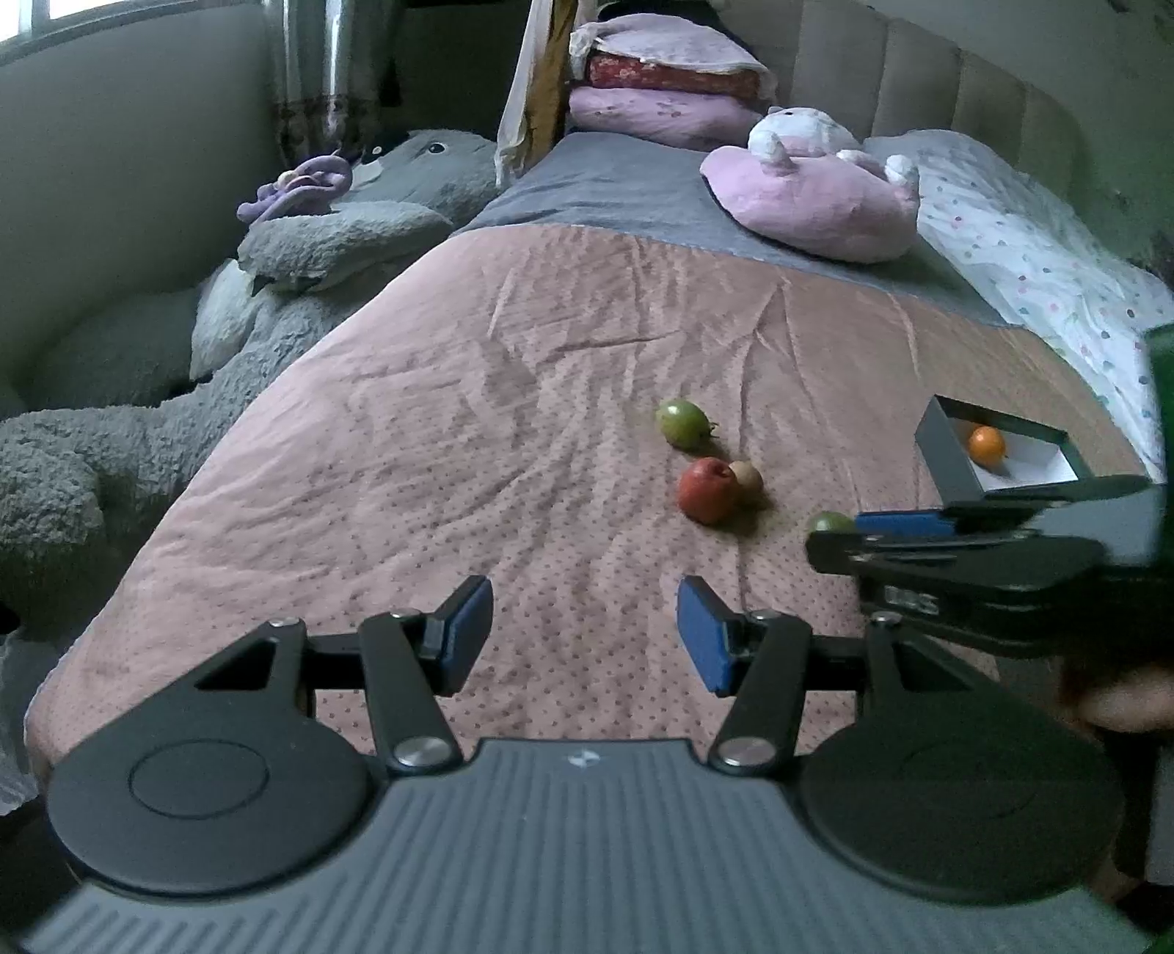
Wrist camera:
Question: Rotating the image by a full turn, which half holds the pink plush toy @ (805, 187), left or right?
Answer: Right

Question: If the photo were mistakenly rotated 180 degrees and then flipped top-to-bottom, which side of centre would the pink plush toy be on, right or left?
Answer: Left

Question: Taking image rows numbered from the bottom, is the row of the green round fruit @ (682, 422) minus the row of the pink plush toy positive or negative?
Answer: Negative

